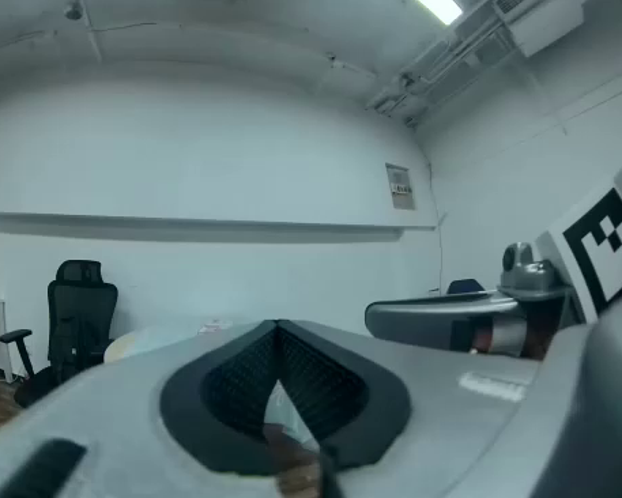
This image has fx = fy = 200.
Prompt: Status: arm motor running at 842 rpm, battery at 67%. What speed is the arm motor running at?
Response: The arm motor is running at 842 rpm.

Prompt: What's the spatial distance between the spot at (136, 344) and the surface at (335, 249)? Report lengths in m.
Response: About 1.76 meters

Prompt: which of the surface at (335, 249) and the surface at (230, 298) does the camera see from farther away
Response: The surface at (335, 249)

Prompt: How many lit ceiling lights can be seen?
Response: There is one lit ceiling light in view.

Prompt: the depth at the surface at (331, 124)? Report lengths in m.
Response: About 2.03 meters

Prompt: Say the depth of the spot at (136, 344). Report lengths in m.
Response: About 0.75 meters

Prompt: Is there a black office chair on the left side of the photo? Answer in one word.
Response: Yes

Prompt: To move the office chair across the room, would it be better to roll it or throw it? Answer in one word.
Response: Roll

